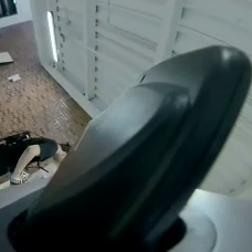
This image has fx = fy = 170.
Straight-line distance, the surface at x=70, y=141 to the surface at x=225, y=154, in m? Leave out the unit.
2.3
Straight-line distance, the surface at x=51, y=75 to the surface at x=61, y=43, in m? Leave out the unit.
0.9
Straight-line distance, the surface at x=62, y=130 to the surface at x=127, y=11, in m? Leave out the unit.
2.3
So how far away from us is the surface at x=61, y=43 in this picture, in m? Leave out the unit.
3.6
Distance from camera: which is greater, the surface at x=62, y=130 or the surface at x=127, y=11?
surface at x=62, y=130
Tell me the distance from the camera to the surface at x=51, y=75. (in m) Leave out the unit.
4.0
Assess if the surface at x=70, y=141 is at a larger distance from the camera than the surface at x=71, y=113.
No.
